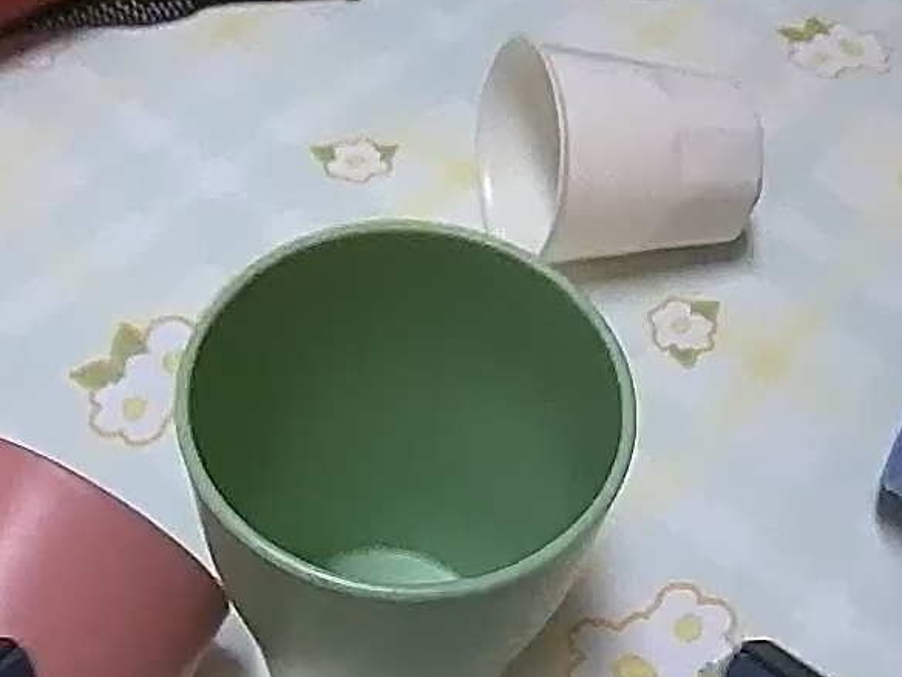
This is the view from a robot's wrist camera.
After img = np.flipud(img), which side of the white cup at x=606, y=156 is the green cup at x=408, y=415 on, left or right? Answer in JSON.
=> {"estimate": "left"}
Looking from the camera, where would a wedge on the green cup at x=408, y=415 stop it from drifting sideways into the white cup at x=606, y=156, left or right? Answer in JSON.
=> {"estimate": "right"}
